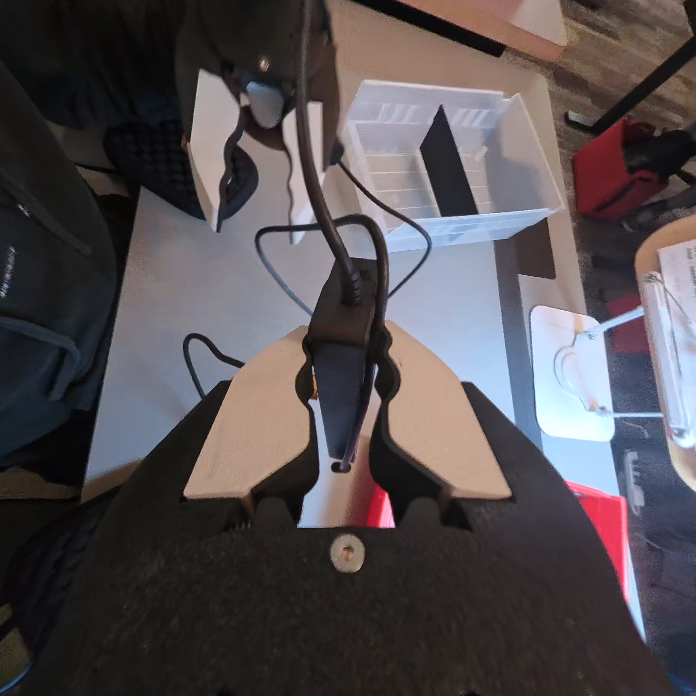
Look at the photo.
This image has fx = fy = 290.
Of the hub at (x=340, y=361) and pixel (x=46, y=578), which has the smaller depth?
(a) pixel (x=46, y=578)
(b) the hub at (x=340, y=361)

(b) the hub at (x=340, y=361)

Roughly how far is the table at (x=195, y=286) from the hub at (x=340, y=361) in the actual scene?
(a) 1.7 inches
(b) 13.2 inches
(c) 6.7 inches
(d) 3.4 inches

(b) 13.2 inches

Estimate the distance from the camera to pixel (x=688, y=488).
(a) 58.1 inches
(b) 39.0 inches

(a) 58.1 inches

